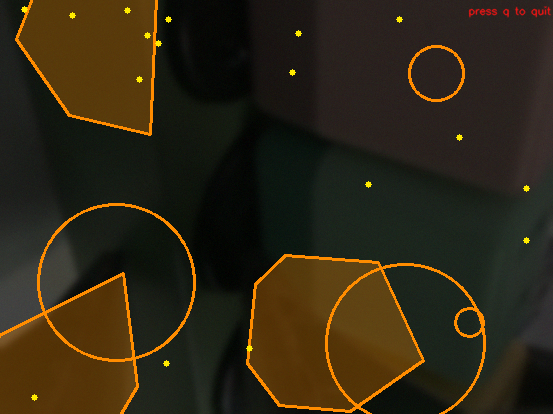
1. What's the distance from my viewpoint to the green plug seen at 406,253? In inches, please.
Approximately 5.0 inches
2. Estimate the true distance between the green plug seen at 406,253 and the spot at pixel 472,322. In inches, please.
Approximately 0.6 inches
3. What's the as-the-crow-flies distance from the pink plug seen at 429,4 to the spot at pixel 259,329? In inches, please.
Approximately 1.9 inches
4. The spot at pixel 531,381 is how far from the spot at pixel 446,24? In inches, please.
Approximately 3.6 inches
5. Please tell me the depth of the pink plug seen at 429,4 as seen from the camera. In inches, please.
Approximately 3.9 inches
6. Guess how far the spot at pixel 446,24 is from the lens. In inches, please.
Approximately 4.0 inches
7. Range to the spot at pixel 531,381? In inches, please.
Approximately 6.5 inches
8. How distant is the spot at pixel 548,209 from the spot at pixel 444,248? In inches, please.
Approximately 0.7 inches
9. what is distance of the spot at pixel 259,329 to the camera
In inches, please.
Approximately 4.2 inches
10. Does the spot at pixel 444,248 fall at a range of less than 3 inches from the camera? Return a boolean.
False
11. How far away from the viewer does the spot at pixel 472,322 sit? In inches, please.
Approximately 5.1 inches
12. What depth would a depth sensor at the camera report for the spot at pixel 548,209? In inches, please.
Approximately 5.1 inches
